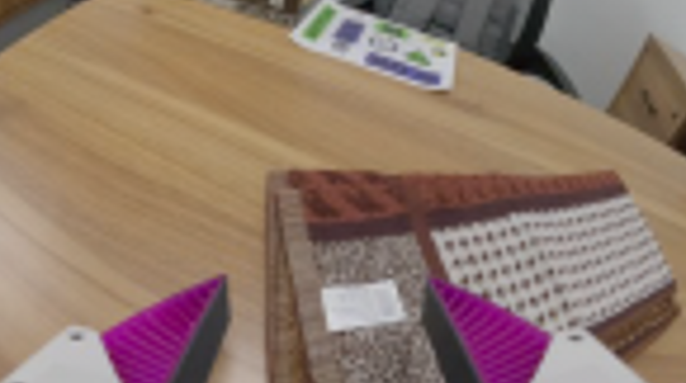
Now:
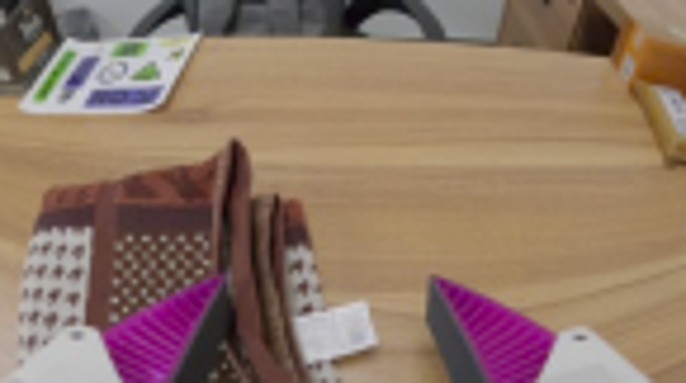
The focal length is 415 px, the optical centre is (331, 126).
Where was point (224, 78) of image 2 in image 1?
[484, 87]
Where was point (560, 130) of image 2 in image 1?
[679, 203]
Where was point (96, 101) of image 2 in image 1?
[375, 63]
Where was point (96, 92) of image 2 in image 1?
[374, 55]
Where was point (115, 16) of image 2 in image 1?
out of view
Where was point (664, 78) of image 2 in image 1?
out of view
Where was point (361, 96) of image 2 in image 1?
[577, 138]
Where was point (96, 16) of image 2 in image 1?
out of view
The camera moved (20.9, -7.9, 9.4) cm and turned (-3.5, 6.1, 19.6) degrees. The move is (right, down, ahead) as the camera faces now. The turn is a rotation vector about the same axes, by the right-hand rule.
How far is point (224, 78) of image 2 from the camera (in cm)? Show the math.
In image 1: (484, 87)
Lens distortion: too large to triangulate
Depth ≈ 39.7 cm
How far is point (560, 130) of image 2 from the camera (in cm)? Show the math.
In image 1: (679, 203)
Lens distortion: too large to triangulate
Depth ≈ 34.8 cm
